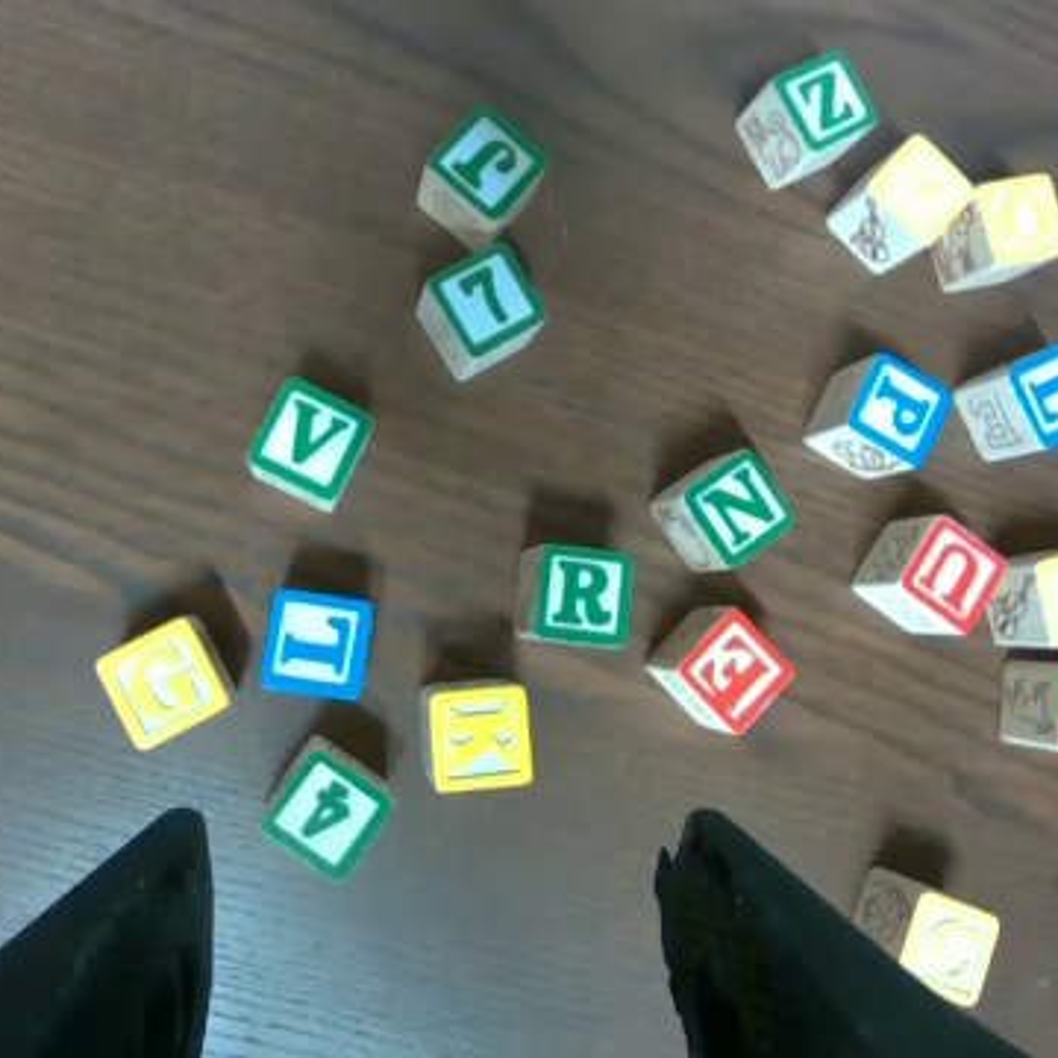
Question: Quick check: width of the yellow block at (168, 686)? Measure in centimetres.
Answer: Roughly 3.2 cm.

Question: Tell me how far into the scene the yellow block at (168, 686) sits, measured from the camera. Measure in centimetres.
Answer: Roughly 28.1 cm.

